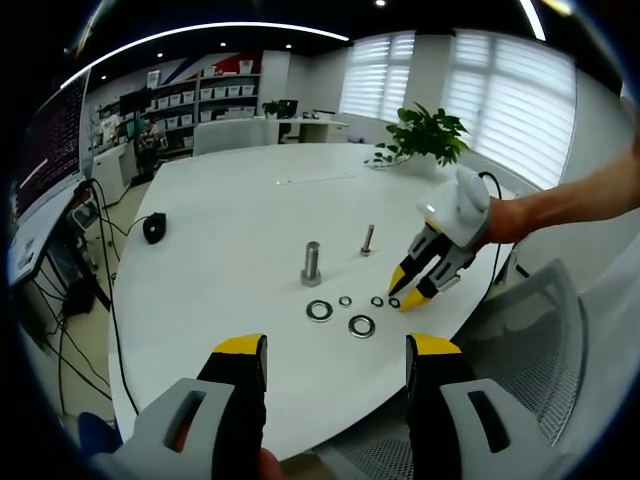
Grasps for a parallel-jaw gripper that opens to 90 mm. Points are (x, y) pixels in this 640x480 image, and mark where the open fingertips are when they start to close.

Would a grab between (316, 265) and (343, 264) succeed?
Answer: No

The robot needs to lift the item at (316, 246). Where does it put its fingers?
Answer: [[297, 262], [324, 262]]

